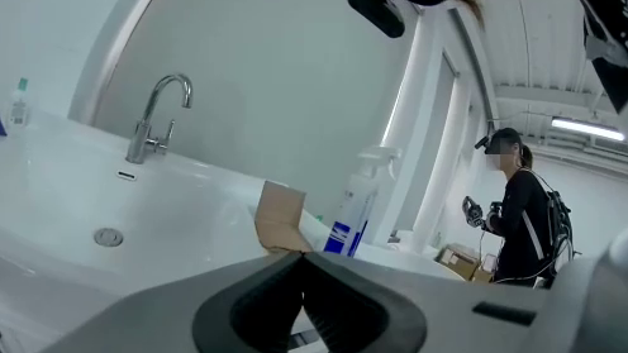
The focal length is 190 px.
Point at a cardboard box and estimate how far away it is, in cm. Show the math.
Location: (280, 208)
Edge pixels: (254, 221), (301, 214)
Size in the image = sqrt((301 - 254)^2 + (221 - 214)^2) = 48 px
Real size ≈ 11.7 cm
Distance from the camera = focal length * real size / size in the image = 190 * 11.7 / 48 = 46.3 cm
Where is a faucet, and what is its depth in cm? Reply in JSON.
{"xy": [136, 152], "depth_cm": 41.7}
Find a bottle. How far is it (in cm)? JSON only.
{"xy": [364, 184], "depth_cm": 33.7}
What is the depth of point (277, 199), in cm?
46.6
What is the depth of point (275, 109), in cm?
86.0
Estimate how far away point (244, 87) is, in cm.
76.6
